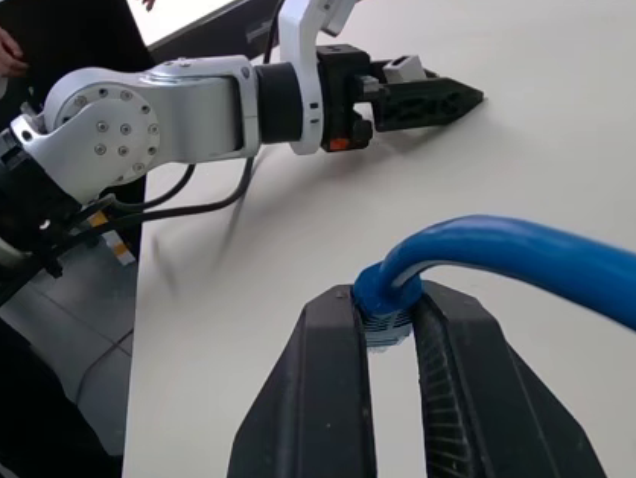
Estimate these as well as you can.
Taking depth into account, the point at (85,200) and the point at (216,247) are 8.4 centimetres apart.
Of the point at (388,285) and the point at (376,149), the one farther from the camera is the point at (376,149).
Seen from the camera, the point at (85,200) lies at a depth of 33.0 centimetres.
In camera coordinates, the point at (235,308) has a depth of 31.9 centimetres.
